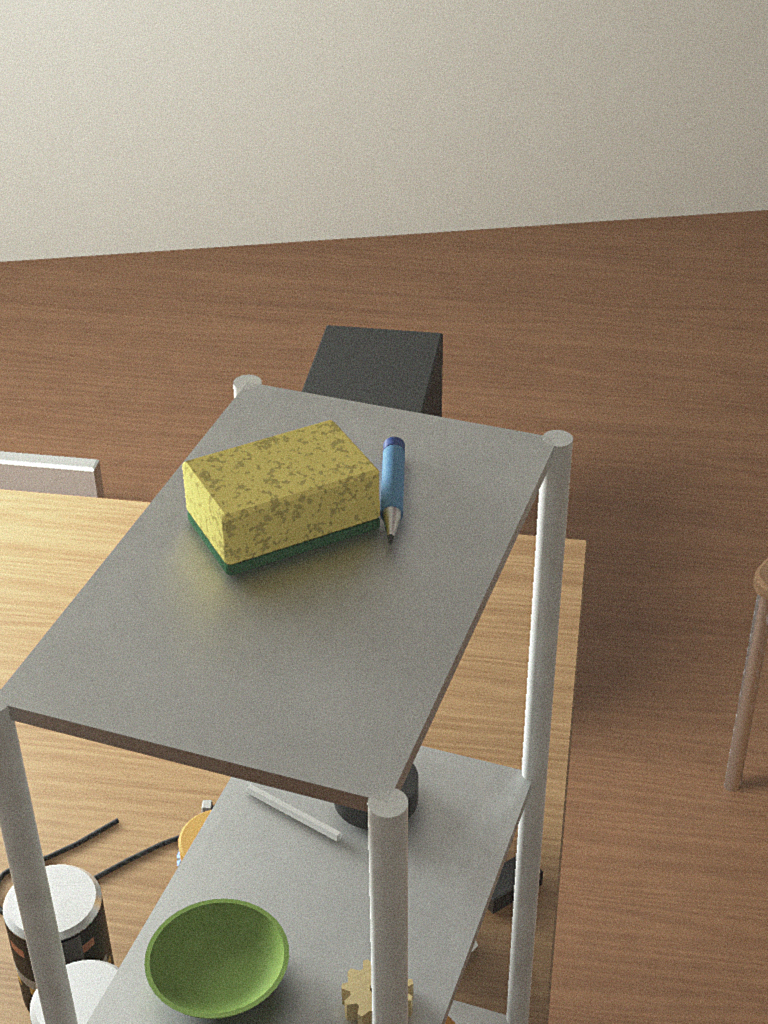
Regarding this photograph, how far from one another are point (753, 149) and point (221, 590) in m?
3.961

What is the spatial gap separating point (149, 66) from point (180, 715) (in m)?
3.605

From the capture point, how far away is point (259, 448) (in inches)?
31.34

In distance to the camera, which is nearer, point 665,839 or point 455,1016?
point 455,1016

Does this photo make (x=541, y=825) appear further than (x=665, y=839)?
No

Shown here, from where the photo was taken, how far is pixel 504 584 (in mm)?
1632

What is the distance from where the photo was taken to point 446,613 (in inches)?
29.36

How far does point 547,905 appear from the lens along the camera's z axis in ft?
4.223

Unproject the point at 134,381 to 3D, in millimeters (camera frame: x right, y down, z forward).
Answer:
(-613, -321, 3768)

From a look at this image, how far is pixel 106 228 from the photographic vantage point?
4.277 meters

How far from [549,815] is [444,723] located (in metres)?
0.148

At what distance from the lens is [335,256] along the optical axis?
169.32 inches

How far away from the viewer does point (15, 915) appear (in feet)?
3.761

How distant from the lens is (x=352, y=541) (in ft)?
2.601

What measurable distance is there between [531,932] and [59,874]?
0.363 metres

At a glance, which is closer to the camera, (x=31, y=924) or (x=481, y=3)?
(x=31, y=924)

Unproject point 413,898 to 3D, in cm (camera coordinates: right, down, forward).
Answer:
(1.8, 23.8, 94.4)

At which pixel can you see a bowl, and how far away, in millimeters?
(216, 958), 904 millimeters
